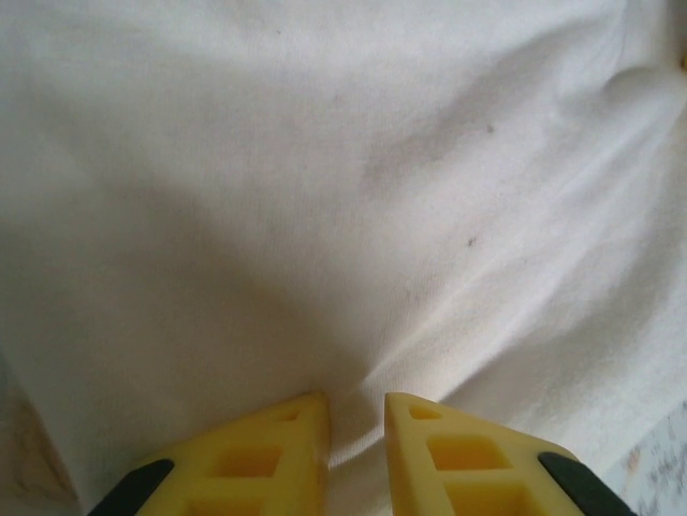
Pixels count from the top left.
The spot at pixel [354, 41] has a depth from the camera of 98 mm.
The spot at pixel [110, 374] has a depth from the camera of 75 mm.
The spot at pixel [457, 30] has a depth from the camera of 113 mm.
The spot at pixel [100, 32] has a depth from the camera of 72 mm.
